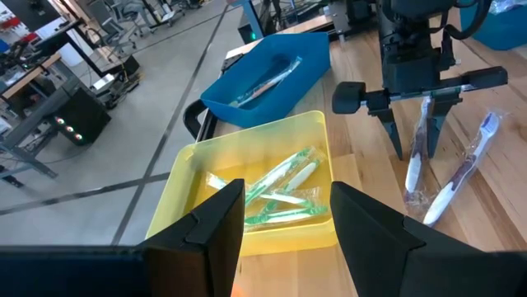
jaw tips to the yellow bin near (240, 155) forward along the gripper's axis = 340 mm.
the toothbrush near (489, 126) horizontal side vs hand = Right.
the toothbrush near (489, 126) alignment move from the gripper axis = 272 mm right, 30 mm down.
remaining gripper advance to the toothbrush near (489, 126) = 228 mm.
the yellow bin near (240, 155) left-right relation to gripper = Left.
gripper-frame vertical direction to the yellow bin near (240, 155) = Down.
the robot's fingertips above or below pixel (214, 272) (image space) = Above.
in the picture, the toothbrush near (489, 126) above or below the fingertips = Above.
